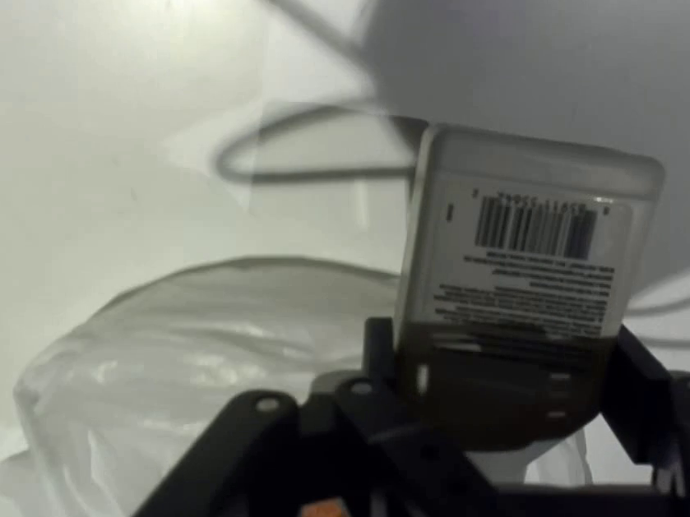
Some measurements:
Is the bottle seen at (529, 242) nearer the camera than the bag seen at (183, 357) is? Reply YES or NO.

YES

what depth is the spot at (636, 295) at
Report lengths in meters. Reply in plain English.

The distance between the lens and the spot at (636, 295) is 0.290 m.

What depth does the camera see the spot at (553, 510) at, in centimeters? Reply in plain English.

Along the camera's viewing axis, the spot at (553, 510) is 8.9 cm out.

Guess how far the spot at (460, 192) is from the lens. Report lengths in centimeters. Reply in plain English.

The spot at (460, 192) is at a depth of 13.0 cm.

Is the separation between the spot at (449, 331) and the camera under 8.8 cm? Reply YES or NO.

NO

